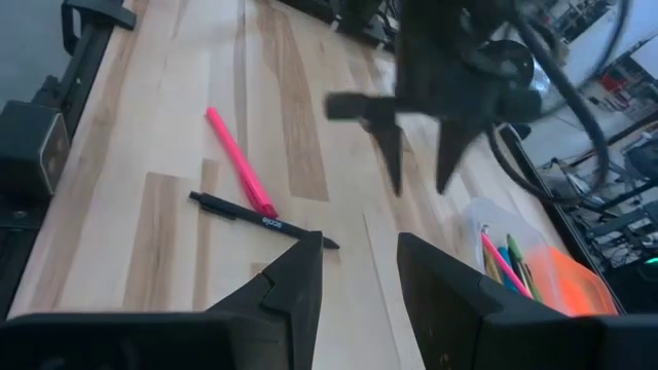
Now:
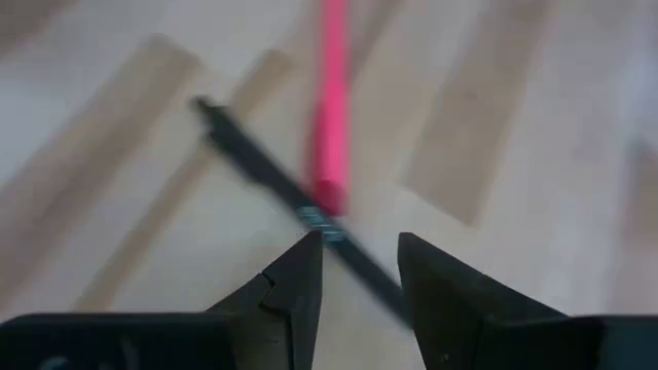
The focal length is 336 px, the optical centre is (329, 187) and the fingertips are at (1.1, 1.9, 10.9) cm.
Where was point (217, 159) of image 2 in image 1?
[212, 215]
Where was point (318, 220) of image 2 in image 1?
[269, 221]
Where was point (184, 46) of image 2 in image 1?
[164, 173]
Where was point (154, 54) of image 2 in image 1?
[153, 181]
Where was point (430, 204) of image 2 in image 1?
[307, 199]
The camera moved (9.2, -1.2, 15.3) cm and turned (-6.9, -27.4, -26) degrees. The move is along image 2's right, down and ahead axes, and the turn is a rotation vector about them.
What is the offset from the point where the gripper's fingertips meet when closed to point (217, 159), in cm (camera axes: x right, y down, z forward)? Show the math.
Match in image 1: (212, 215)
Lens distortion: small
With the camera's turn undone = (212, 215) rotated by (6.9, 27.4, 26) degrees = (381, 159)
Parallax in x = 381 - 217 = 164 px
Pixels from centre = 381 - 329 = 52 px
Depth = (focal length · move right - pixels from centre · move ahead) / parallax = (336 · 9.2 - 52 · 15.3) / 164 = (3091.2 - 795.6) / 164 = 2295.6 / 164 = 14.0 cm
Right of the camera = (x - centre x) · depth / focal length = (217 - 329) · 14.0 / 336 = -4.7 cm
Down from the camera = (y - centre y) · depth / focal length = (159 - 187) · 14.0 / 336 = -1.2 cm
Offset = (right, down, depth) - fingertips = (-4.7, -1.2, 14.0) - (1.1, 1.9, 10.9) = (-5.8, -3.1, 3.1) cm
Is that point where the fingertips would close? no
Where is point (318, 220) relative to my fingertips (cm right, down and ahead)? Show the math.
Match in image 1: (269, 221)
Lens distortion: small
With the camera's turn undone = (269, 221) rotated by (6.9, 27.4, 26) degrees = (428, 188)
Parallax in x = 428 - 318 = 110 px
Pixels from centre = 428 - 329 = 99 px
Depth = (focal length · move right - pixels from centre · move ahead) / parallax = (336 · 9.2 - 99 · 15.3) / 110 = (3091.2 - 1514.7) / 110 = 1576.5 / 110 = 14.3 cm
Right of the camera = (x - centre x) · depth / focal length = (318 - 329) · 14.3 / 336 = -0.5 cm
Down from the camera = (y - centre y) · depth / focal length = (220 - 187) · 14.3 / 336 = 1.4 cm
Offset = (right, down, depth) - fingertips = (-0.5, 1.4, 14.3) - (1.1, 1.9, 10.9) = (-1.6, -0.5, 3.4) cm
Is that point where the fingertips would close? no
